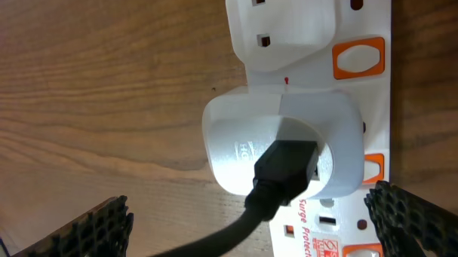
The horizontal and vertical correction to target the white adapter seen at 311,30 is 30 mm to the right and 63 mm up.
